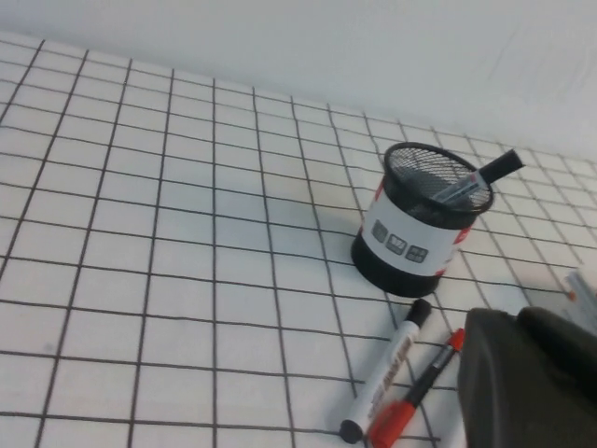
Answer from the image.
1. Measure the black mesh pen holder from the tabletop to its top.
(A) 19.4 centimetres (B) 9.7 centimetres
B
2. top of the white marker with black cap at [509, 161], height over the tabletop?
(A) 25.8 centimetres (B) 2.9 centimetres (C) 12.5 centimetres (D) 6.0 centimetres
C
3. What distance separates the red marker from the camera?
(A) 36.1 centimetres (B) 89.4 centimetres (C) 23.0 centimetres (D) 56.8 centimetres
A
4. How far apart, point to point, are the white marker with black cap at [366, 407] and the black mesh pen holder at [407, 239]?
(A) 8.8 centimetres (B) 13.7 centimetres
B
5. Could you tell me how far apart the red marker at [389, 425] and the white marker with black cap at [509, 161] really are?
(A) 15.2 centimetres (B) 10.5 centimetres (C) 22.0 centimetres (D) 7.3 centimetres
C
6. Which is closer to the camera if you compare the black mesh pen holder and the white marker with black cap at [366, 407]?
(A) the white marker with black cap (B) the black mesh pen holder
A
